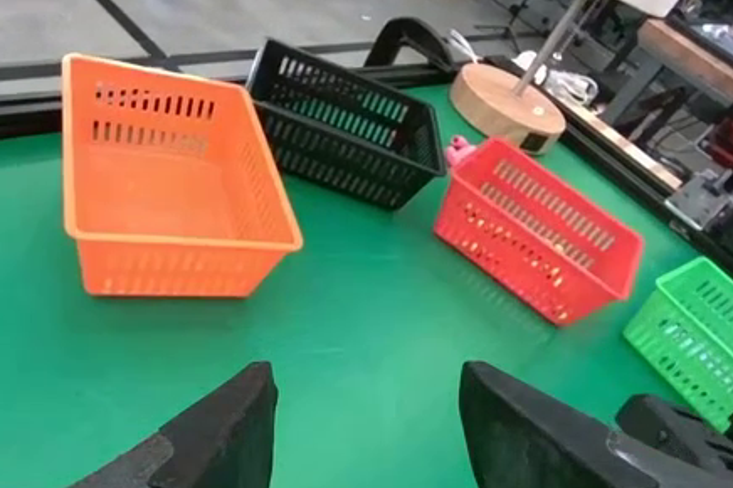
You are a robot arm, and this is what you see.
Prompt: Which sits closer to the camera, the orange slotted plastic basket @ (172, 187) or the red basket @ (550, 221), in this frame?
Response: The orange slotted plastic basket is the nearer one.

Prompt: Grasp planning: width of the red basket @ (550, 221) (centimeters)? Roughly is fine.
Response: Around 15 cm, I'd say.

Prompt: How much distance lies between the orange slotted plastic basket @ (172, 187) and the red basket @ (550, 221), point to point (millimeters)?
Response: I get 323 mm.

